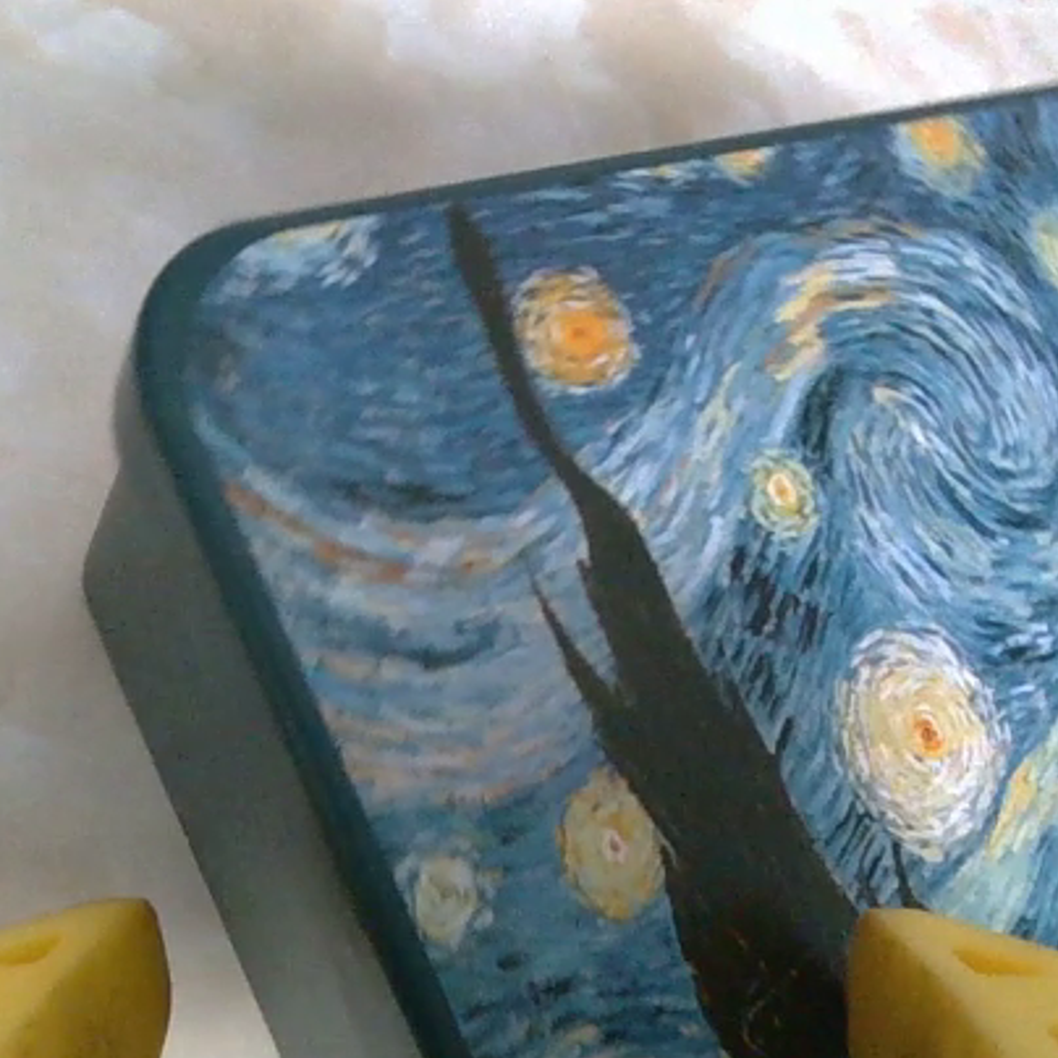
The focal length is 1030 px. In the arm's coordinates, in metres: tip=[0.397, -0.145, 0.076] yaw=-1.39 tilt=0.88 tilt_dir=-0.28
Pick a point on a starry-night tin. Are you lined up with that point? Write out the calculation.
Starry-night tin: at (650, 566)
Spot straight below the gripper: (504, 958)
Gap right in the image ≈ 0.009 m
Gap up in the image ≈ 0.036 m
Image right, in the arm's axes = (cos(yaw), sin(yaw)) = (cos(-1.39), sin(-1.39)) = (0.180, -0.984)
Image up, in the arm's axes = (-sin(yaw), cos(yaw)) = (0.984, 0.180)
Move = gap right × image right + gap up × image up = 0.009 × (0.180, -0.984) + 0.036 × (0.984, 0.180) = (0.037, -0.002) m
New position = tip + move = (0.397, -0.145) + (0.037, -0.002) = (0.434, -0.147) m
Length of the move = √(0.037² + (-0.002)²) = 0.037 m
Lined up (within 0.02 m)? 0.037 ≥ 0.02, so no
